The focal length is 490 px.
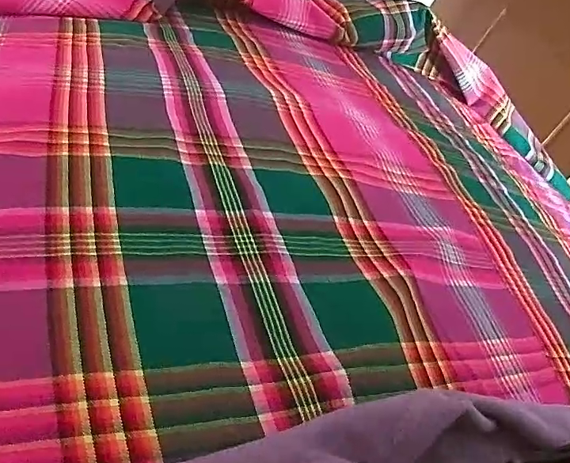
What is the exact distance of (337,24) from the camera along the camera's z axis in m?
0.49

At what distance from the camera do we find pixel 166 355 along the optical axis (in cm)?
16.2

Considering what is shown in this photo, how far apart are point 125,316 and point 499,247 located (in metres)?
0.27

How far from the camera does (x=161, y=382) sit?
15.3cm

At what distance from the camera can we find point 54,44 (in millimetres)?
293

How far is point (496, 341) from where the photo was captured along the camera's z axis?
0.25 meters

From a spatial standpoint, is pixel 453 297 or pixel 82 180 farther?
pixel 453 297

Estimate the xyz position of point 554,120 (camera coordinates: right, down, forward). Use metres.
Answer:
(0.769, -0.379, 1.257)

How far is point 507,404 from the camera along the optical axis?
17.8 cm

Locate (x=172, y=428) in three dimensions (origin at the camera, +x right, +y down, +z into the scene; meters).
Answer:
(-0.037, 0.061, 0.143)

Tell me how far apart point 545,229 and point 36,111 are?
1.365 feet

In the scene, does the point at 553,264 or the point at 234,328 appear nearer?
the point at 234,328

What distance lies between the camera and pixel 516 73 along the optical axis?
1414mm

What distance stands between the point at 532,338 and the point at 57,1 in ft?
1.40

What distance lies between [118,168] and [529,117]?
1.43 meters

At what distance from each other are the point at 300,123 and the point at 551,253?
0.24 m

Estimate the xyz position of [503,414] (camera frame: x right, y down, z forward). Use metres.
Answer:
(0.090, 0.070, 0.174)

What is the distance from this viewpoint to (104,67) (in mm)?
287

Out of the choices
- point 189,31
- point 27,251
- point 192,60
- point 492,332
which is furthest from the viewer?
point 189,31

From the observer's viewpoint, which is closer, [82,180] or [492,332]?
[82,180]

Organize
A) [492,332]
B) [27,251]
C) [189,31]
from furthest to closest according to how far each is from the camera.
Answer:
[189,31] → [492,332] → [27,251]

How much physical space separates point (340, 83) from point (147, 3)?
7.06 inches

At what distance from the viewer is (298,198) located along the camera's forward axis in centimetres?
26.0
